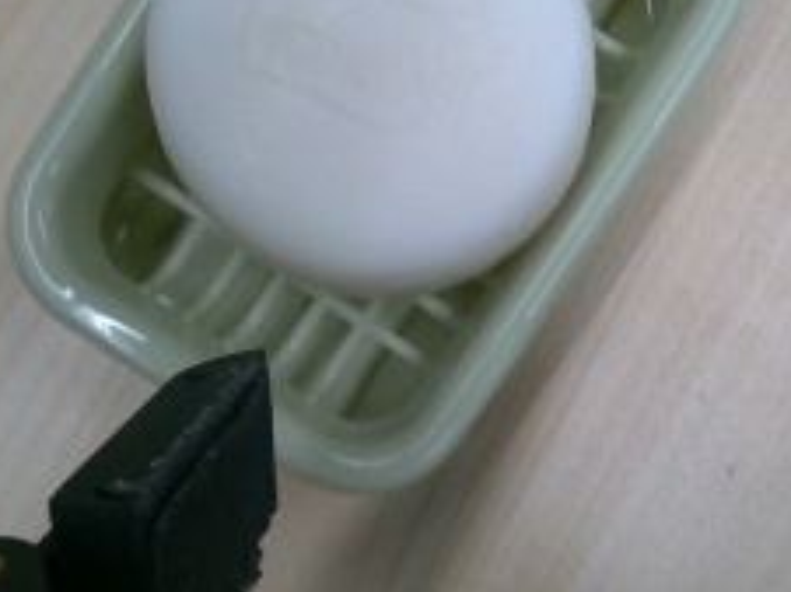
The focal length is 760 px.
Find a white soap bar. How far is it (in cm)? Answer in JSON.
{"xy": [372, 57], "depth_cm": 10.4}
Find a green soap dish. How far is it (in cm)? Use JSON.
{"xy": [393, 366], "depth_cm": 14.3}
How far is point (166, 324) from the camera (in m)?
0.128
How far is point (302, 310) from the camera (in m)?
0.143
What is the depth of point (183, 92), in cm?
10.4
